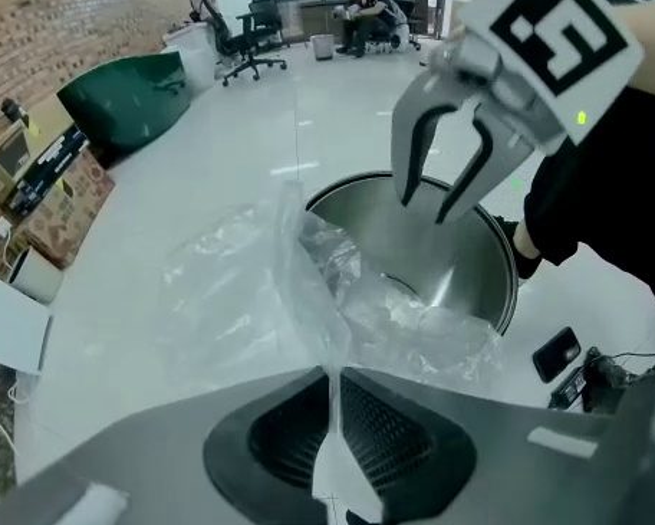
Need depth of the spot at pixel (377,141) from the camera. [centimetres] Approx. 84.3 cm.
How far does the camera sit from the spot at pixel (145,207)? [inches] Approx. 31.3 in.
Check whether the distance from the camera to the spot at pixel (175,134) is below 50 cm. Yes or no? No.
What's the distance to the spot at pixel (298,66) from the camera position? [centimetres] Approx. 177.9 cm.
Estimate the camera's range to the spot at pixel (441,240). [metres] Approx. 0.270 m.
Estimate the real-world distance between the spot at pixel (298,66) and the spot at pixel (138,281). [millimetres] Approx. 2402 mm.
